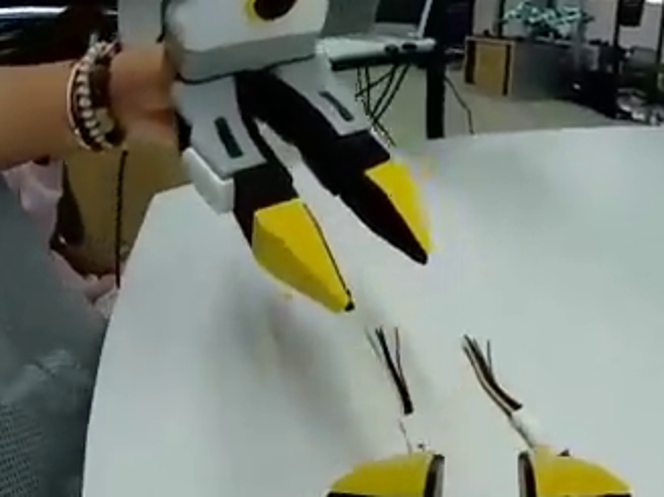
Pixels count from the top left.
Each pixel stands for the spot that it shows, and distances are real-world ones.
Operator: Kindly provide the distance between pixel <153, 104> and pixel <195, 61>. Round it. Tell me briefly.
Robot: approx 5 centimeters
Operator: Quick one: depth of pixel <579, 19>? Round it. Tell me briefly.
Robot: Depth: 412 centimeters.
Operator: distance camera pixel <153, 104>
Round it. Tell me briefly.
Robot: The camera is 22 centimeters from pixel <153, 104>.
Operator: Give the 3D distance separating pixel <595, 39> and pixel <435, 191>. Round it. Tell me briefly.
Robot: Best guess: 559 centimeters.
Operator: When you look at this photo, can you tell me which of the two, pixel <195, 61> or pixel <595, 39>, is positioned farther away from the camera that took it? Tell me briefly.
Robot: Farther: pixel <595, 39>
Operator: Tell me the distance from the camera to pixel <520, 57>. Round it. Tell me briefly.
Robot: Roughly 409 centimeters.
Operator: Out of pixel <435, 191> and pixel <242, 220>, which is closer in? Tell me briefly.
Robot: Pixel <242, 220> is closer to the camera.
